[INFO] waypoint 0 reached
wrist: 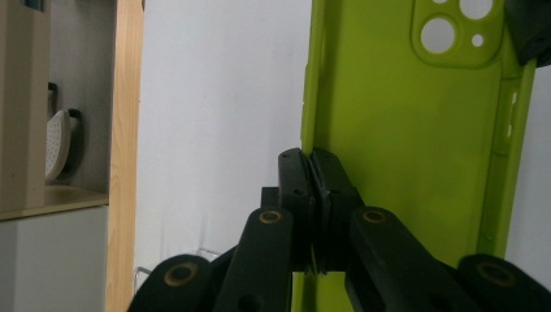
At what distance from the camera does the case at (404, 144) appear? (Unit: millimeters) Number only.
97
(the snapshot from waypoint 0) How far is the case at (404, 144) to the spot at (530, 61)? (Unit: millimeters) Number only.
41
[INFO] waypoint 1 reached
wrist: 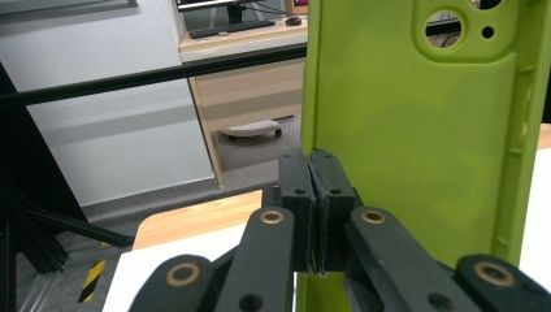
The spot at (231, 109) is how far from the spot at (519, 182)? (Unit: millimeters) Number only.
1325
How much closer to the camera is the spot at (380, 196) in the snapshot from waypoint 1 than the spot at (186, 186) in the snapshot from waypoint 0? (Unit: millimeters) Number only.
174
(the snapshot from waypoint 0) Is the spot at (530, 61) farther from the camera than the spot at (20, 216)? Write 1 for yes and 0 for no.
0
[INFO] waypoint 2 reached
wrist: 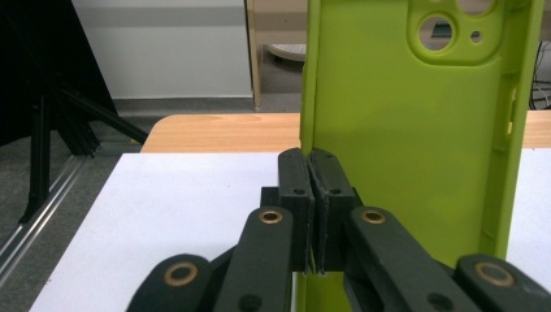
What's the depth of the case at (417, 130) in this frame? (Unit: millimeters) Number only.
105
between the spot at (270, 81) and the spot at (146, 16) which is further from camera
spot at (270, 81)
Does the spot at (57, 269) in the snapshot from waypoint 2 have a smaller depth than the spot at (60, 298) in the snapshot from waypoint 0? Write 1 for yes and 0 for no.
1
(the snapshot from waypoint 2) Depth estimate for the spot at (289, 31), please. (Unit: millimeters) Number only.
1209
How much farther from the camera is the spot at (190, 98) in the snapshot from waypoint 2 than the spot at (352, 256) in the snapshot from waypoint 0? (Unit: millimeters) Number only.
1317
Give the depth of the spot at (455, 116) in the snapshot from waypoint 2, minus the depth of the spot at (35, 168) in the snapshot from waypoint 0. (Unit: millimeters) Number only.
-1013
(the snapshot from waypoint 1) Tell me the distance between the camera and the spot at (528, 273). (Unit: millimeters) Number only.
279
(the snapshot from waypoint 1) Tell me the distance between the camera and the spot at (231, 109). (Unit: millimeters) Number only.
1389
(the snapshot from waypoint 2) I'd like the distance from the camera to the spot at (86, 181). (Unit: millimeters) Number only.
1123
